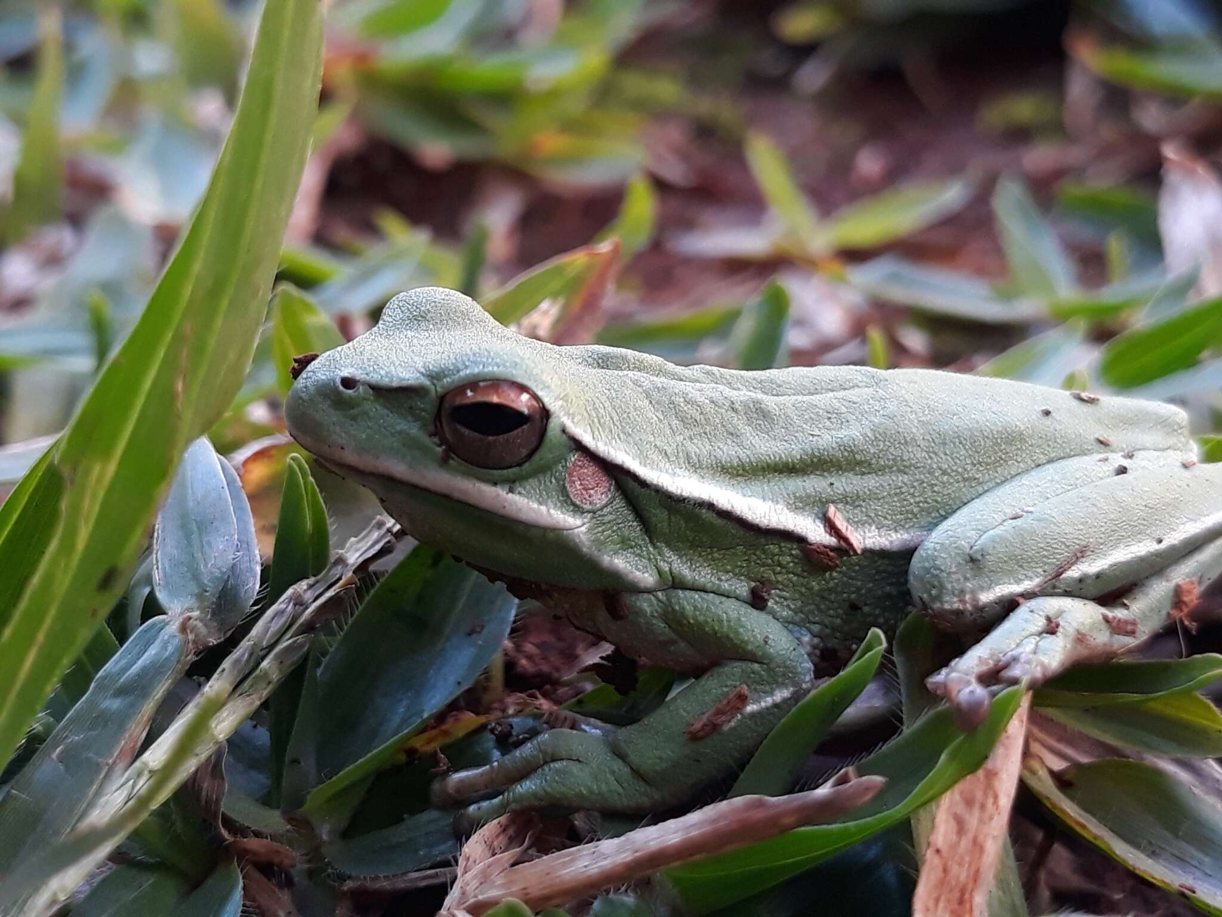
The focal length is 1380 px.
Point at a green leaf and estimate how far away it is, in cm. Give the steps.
Location: (287, 571)
Opposite edges: (275, 801), (304, 461)
Size in pixels = √((304 − 275)² + (801 − 461)²) = 341 px
Actual size ≈ 2.2 cm
Distance = focal length × actual size ÷ size in pixels = 1380 × 2.2 ÷ 341 = 8.9 cm
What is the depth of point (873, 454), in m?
0.091
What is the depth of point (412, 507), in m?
0.085
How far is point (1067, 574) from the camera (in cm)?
8.8
